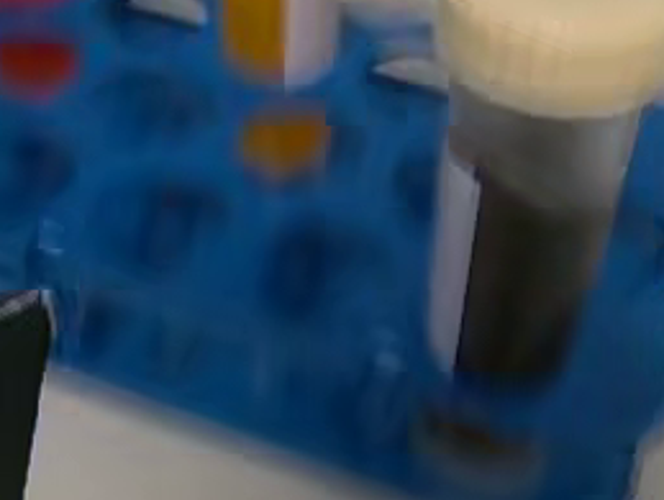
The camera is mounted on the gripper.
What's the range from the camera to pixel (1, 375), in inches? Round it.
3 inches
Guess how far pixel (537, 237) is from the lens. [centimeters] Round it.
15 centimeters
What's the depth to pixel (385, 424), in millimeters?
202 millimeters
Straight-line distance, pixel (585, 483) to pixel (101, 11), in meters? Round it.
0.16 meters
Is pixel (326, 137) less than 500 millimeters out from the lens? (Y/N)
Y
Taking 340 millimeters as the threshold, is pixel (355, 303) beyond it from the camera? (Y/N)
N
